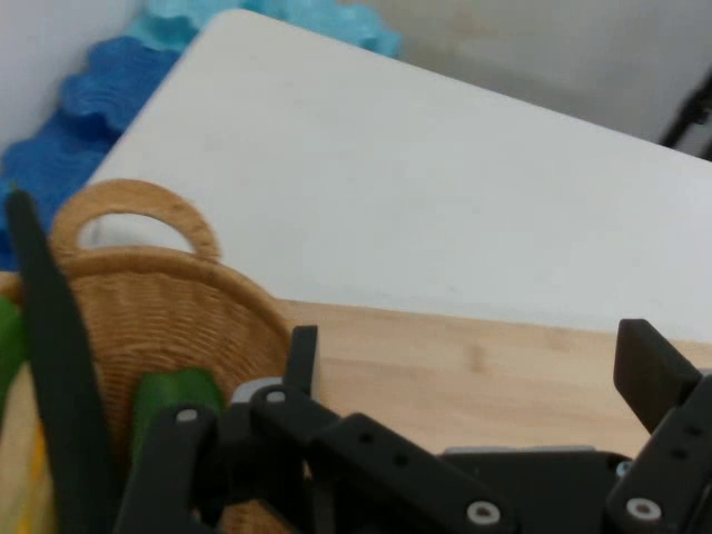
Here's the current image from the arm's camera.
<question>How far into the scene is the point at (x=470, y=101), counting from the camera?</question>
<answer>65.4cm.</answer>
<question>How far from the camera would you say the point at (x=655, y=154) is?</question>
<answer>63.8cm.</answer>
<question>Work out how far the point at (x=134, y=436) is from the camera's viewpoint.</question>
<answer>41.3cm.</answer>
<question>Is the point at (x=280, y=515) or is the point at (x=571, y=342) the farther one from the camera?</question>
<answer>The point at (x=571, y=342).</answer>
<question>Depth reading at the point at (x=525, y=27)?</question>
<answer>93.9cm.</answer>
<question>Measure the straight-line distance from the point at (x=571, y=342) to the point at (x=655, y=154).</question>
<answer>23.3cm.</answer>
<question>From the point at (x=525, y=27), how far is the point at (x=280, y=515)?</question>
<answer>92.3cm.</answer>
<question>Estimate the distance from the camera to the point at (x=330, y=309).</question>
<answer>52.0cm.</answer>
